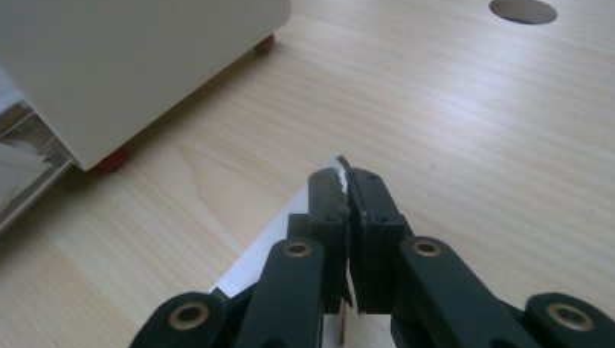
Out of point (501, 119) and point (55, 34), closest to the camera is point (55, 34).
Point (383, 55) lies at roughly 22.2 cm from the camera.
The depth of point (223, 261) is 13.3 cm.
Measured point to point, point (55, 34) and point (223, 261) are 9.9 cm apart.
